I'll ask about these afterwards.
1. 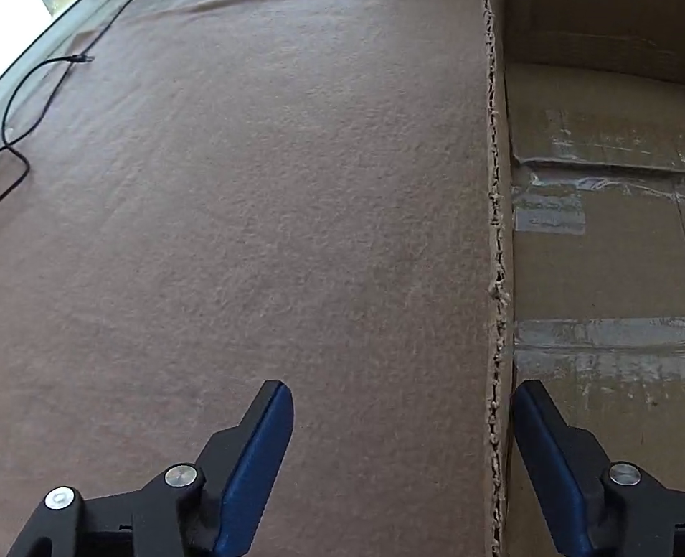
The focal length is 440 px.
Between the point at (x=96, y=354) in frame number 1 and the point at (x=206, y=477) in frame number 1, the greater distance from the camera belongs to the point at (x=96, y=354) in frame number 1.
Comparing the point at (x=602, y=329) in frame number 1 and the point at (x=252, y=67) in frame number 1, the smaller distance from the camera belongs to the point at (x=602, y=329) in frame number 1.
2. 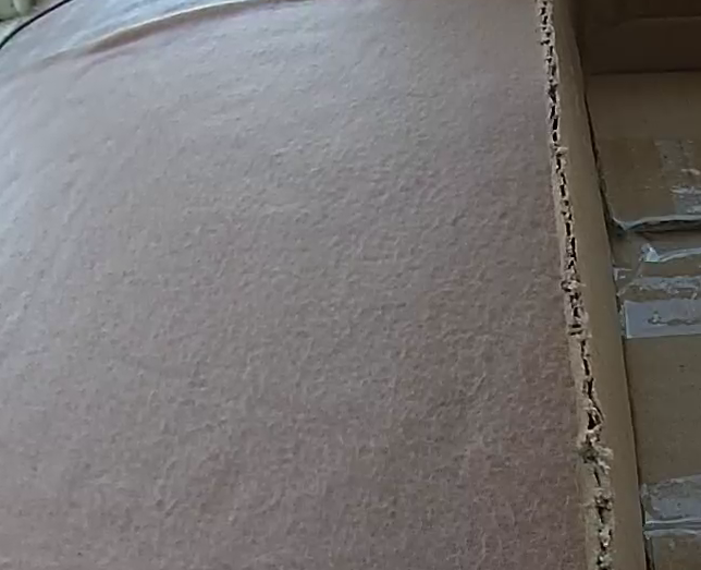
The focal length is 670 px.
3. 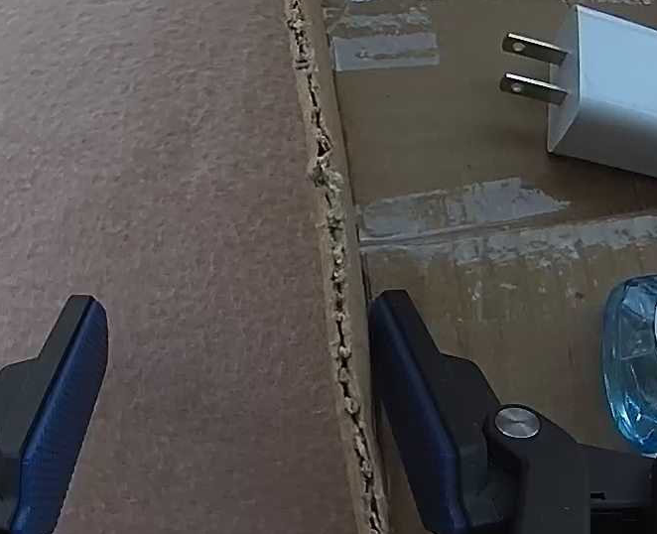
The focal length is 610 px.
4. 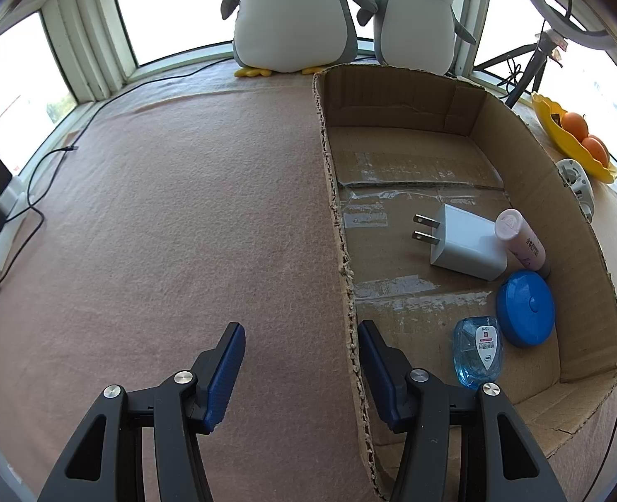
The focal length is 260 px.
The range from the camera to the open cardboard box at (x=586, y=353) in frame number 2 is 8.5 cm.
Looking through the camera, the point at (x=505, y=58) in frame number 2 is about 24.4 cm away.
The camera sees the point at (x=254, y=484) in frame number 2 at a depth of 15.7 cm.
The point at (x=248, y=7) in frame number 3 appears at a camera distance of 16.2 cm.
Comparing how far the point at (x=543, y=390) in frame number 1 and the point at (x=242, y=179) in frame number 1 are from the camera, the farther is the point at (x=242, y=179) in frame number 1.
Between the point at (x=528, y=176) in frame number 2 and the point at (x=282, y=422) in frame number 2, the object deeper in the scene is the point at (x=528, y=176) in frame number 2.
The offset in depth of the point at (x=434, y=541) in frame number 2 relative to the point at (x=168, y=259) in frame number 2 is -8.8 cm.
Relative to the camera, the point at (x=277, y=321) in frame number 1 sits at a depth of 17.0 cm.
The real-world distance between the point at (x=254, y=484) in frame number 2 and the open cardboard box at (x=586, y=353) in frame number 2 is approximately 9.9 cm.
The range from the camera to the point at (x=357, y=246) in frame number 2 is 19.7 cm.
